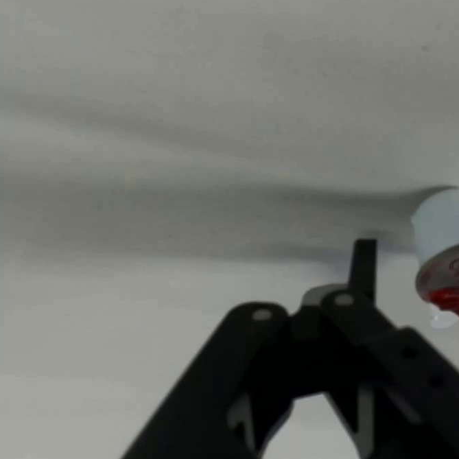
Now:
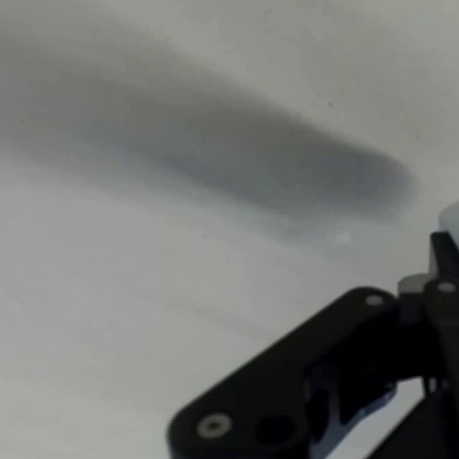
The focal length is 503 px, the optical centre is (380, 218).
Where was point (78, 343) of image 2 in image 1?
hidden
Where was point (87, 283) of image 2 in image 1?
[187, 318]
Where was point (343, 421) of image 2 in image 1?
on the gripper
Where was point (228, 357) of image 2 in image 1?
hidden
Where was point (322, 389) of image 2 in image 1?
on the gripper
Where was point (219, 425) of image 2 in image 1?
on the gripper
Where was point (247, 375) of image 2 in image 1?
on the gripper
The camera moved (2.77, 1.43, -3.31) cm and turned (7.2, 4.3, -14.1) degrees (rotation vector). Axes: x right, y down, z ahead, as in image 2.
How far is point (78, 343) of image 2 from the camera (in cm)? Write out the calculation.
Same point in image 1: hidden, so can't triangulate
Estimated depth ~ 25.5 cm
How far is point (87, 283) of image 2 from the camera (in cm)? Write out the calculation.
Same point in image 1: (187, 318)
Lens distortion: small
Corrected for the turn = (187, 318) rotated by (-7.2, -4.3, 14.1) degrees = (108, 331)
Shift in y = 331 - 283 = 48 px
Pixels from centre = 331 - 218 = 113 px
Depth = (focal length * move down - pixels from centre * move ahead) / shift = (503 * 1.43 - 113 * (-3.31)) / 48 = (719.29 - (-374.03)) / 48 = 1093.32 / 48 = 22.8 cm
